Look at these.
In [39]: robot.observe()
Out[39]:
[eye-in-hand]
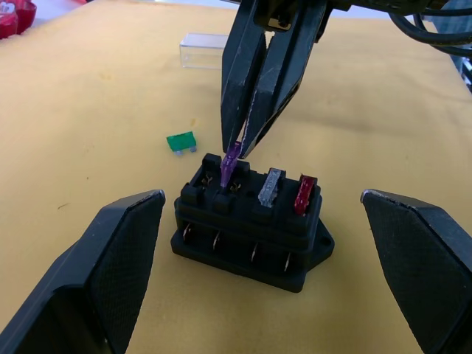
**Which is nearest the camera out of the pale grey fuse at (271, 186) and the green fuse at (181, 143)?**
the pale grey fuse

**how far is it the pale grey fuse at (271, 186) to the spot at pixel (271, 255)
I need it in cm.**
approximately 3.1 cm

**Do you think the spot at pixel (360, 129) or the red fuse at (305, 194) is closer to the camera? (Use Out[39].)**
the red fuse at (305, 194)

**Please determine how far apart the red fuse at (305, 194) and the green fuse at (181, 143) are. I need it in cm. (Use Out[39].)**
approximately 10.8 cm

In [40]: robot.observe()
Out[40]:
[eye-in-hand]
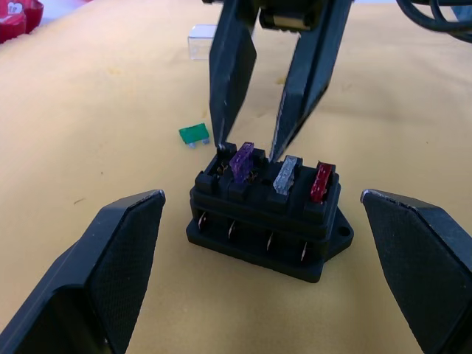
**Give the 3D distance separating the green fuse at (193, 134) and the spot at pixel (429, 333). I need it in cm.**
approximately 16.5 cm

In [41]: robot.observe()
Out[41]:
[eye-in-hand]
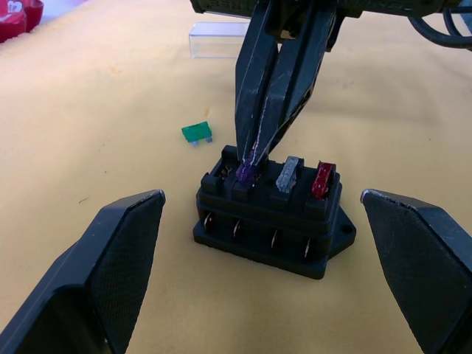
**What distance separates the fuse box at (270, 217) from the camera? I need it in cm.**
approximately 12.5 cm

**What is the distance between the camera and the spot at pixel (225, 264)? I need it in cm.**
approximately 13.8 cm

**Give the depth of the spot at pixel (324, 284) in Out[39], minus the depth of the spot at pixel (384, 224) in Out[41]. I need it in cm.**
4.3 cm

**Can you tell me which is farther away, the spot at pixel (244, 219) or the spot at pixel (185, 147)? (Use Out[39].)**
the spot at pixel (185, 147)

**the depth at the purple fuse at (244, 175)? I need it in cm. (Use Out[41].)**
approximately 12.9 cm

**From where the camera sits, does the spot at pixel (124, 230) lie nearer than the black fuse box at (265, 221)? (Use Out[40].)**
yes

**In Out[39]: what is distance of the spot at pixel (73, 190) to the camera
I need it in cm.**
approximately 17.7 cm

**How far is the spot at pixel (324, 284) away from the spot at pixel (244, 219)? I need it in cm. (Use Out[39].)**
approximately 4.8 cm

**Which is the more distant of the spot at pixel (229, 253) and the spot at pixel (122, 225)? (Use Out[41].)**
the spot at pixel (229, 253)

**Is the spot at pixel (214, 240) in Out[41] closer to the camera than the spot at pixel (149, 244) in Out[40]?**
no

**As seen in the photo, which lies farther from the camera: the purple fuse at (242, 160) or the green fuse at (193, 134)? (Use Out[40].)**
the green fuse

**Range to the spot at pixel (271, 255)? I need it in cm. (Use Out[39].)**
approximately 13.0 cm

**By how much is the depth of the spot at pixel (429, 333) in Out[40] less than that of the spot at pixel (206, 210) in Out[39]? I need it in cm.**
6.1 cm

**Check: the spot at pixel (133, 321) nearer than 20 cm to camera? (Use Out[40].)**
yes

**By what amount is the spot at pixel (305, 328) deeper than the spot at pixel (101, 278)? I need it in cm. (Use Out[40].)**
approximately 5.2 cm

